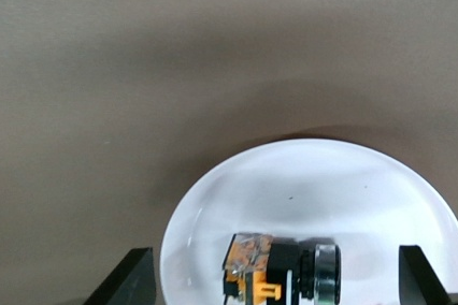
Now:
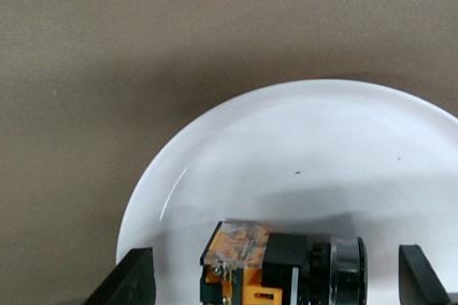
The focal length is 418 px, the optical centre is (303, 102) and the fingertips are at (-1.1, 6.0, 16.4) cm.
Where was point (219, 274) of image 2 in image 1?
[236, 275]
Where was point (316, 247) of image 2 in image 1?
[305, 253]
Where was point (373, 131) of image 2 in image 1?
[346, 169]
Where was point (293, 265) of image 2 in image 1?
[288, 269]
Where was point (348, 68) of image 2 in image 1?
[332, 118]
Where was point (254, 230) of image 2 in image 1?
[259, 240]
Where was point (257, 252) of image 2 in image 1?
[262, 259]
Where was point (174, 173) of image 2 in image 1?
[200, 200]
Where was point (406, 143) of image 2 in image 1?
[372, 176]
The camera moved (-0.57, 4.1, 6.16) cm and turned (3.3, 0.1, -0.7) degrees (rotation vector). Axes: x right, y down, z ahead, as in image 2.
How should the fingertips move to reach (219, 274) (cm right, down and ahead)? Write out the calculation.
In image 1: (236, 275)
Lens distortion: small
Without the rotation = (236, 275) rotated by (-3.3, -0.1, 0.7) degrees = (231, 303)
Disparity in y = 303 - 274 = 29 px
Pixels from centre = 303 - 102 = 201 px
Depth = (focal length × move down - pixels from centre × move ahead) / disparity = (418 × 4.1 - 201 × 6.16) / 29 = (1713.8 - 1238.16) / 29 = 475.64 / 29 = 16.4 cm
Right of the camera = (x - centre x) × depth / focal length = (219 - 303) × 16.4 / 418 = -3.3 cm
Down from the camera = (y - centre y) × depth / focal length = (274 - 102) × 16.4 / 418 = 6.7 cm
Offset = (right, down, depth) - fingertips = (-3.3, 6.7, 16.4) - (-1.1, 6.0, 16.4) = (-2.2, 0.7, 0.0) cm
Would closing now pinch that exact spot? maybe
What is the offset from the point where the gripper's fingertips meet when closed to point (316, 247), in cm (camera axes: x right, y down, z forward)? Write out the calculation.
In image 1: (305, 253)
Lens distortion: small
Without the rotation = (305, 253) rotated by (-3.3, -0.1, 0.7) degrees = (302, 281)
Disparity in y = 281 - 247 = 34 px
Pixels from centre = 281 - 102 = 179 px
Depth = (focal length × move down - pixels from centre × move ahead) / disparity = (418 × 4.1 - 179 × 6.16) / 34 = (1713.8 - 1102.64) / 34 = 611.16 / 34 = 18.0 cm
Right of the camera = (x - centre x) × depth / focal length = (316 - 303) × 18.0 / 418 = 0.6 cm
Down from the camera = (y - centre y) × depth / focal length = (247 - 102) × 18.0 / 418 = 6.2 cm
Offset = (right, down, depth) - fingertips = (0.6, 6.2, 18.0) - (-1.1, 6.0, 16.4) = (1.7, 0.2, 1.6) cm
Would closing now pinch that exact spot? maybe
